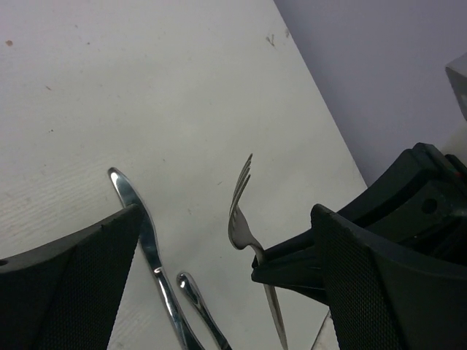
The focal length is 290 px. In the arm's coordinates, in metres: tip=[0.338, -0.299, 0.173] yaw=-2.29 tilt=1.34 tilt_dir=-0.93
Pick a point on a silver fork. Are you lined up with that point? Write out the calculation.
Silver fork: at (241, 236)
Spot straight below the gripper: (111, 258)
Error right in the image ~ 0.023 m
Error up in the image ~ -0.001 m
Image right, in the arm's axes = (cos(yaw), sin(yaw)) = (cos(-2.29), sin(-2.29)) = (-0.659, -0.752)
Image up, in the arm's axes = (-sin(yaw), cos(yaw)) = (0.752, -0.659)
Move = error right * image right + error up * image up = 0.023 * (-0.659, -0.752) + (-0.001) * (0.752, -0.659) = (-0.016, -0.017) m
Target = tip + move = (0.338, -0.299) + (-0.016, -0.017) = (0.322, -0.316) m
Distance to move = sqrt((-0.016)**2 + (-0.017)**2) = 0.023 m
Lined up (within 0.02 m)? 0.023 >= 0.02, so no
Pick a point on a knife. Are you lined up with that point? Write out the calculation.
Knife: at (128, 196)
Spot straight below the gripper: (111, 258)
Error right in the image ~ 0.005 m
Error up in the image ~ 0.061 m
Image right, in the arm's axes = (cos(yaw), sin(yaw)) = (cos(-2.29), sin(-2.29)) = (-0.659, -0.752)
Image up, in the arm's axes = (-sin(yaw), cos(yaw)) = (0.752, -0.659)
Move = error right * image right + error up * image up = 0.005 * (-0.659, -0.752) + 0.061 * (0.752, -0.659) = (0.043, -0.044) m
Target = tip + move = (0.338, -0.299) + (0.043, -0.044) = (0.381, -0.343) m
Distance to move = sqrt(0.043**2 + (-0.044)**2) = 0.062 m
Lined up (within 0.02 m)? 0.062 >= 0.02, so no
